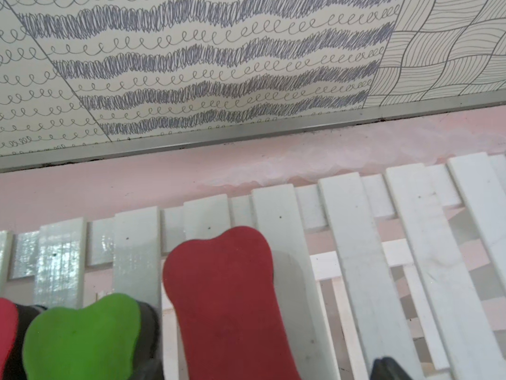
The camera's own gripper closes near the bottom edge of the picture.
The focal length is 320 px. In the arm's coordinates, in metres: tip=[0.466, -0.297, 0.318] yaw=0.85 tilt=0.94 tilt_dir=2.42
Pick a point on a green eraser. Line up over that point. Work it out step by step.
Green eraser: pixel (76, 378)
Spot straight below the gripper: (267, 377)
Gap right in the picture ~ -0.057 m
Gap up in the picture ~ 0.000 m
Picture right, in the arm's axes = (cos(yaw), sin(yaw)) = (cos(0.85), sin(0.85)) = (0.660, 0.751)
Picture up, in the arm's axes = (-sin(yaw), cos(yaw)) = (-0.751, 0.660)
Move = gap right * picture right + gap up * picture up = -0.057 * (0.660, 0.751) + 0.000 * (-0.751, 0.660) = (-0.038, -0.043) m
Target = tip + move = (0.466, -0.297) + (-0.038, -0.043) = (0.428, -0.340) m
Distance to move = sqrt((-0.038)**2 + (-0.043)**2) = 0.057 m
Lined up before moving (within 0.02 m)? 0.057 >= 0.02, so no
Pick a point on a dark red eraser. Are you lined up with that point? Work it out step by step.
Dark red eraser: pixel (242, 348)
Spot straight below the gripper: (267, 377)
Gap right in the picture ~ -0.007 m
Gap up in the picture ~ 0.007 m
Picture right, in the arm's axes = (cos(yaw), sin(yaw)) = (cos(0.85), sin(0.85)) = (0.660, 0.751)
Picture up, in the arm's axes = (-sin(yaw), cos(yaw)) = (-0.751, 0.660)
Move = gap right * picture right + gap up * picture up = -0.007 * (0.660, 0.751) + 0.007 * (-0.751, 0.660) = (-0.010, -0.001) m
Target = tip + move = (0.466, -0.297) + (-0.010, -0.001) = (0.456, -0.298) m
Distance to move = sqrt((-0.010)**2 + (-0.001)**2) = 0.010 m
Lined up (within 0.02 m)? 0.010 < 0.02, so yes
